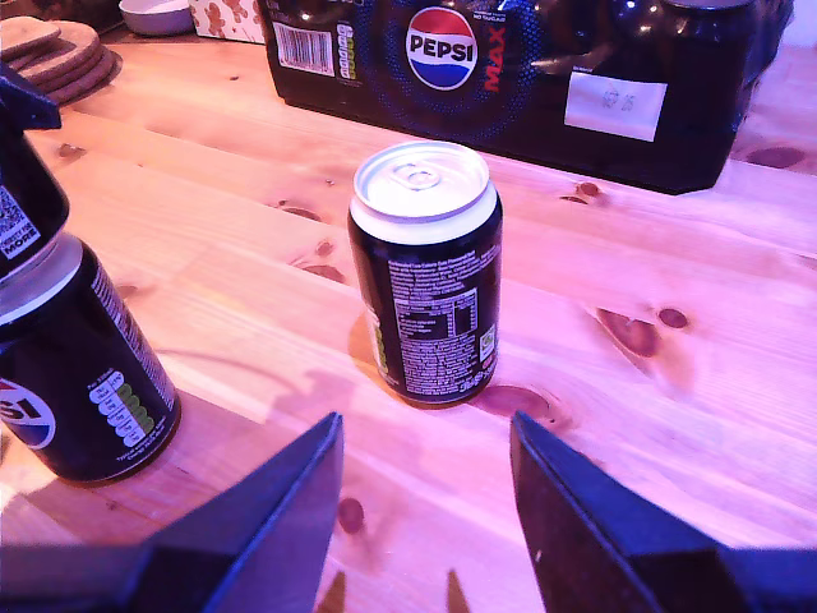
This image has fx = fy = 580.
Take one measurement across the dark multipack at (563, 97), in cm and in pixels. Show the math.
Actual span: about 38.1 cm
Edge pixels: (281, 97), (749, 97)
Apparent span = 749 - 281 = 468 px
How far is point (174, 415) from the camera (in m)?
0.284
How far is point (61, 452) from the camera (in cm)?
24.2
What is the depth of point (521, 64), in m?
0.396
